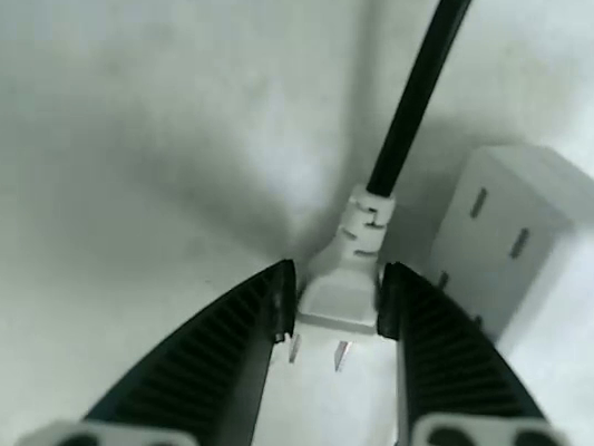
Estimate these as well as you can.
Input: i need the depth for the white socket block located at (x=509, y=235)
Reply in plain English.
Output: Roughly 0.082 m from the viewpoint.
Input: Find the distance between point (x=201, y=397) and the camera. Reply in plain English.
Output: I'd say 0.086 m.
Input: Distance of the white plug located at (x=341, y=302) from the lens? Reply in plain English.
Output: Depth: 0.113 m.
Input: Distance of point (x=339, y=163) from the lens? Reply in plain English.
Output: The camera is 0.106 m from point (x=339, y=163).
